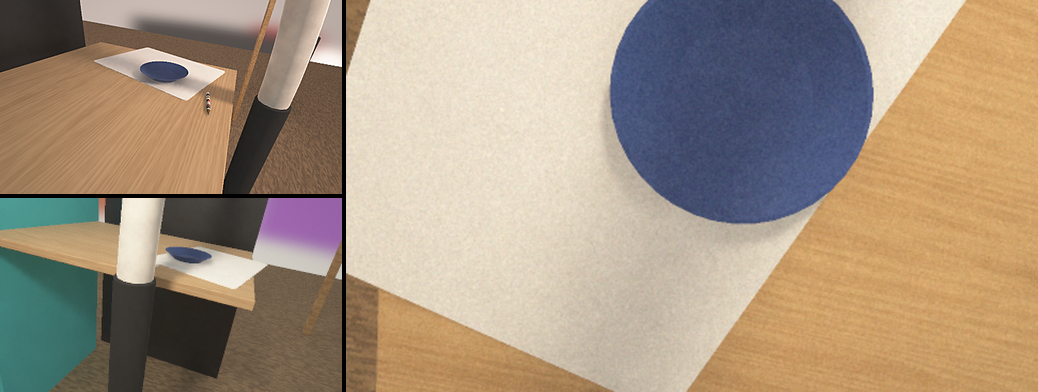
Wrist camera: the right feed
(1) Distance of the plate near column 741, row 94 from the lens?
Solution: About 0.369 meters.
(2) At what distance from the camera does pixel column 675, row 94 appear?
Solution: About 0.373 meters.
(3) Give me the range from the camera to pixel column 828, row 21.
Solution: About 0.333 meters.
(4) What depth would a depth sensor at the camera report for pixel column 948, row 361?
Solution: About 0.440 meters.
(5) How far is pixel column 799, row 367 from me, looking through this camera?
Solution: About 0.454 meters.
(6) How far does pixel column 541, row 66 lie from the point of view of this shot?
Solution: About 0.380 meters.
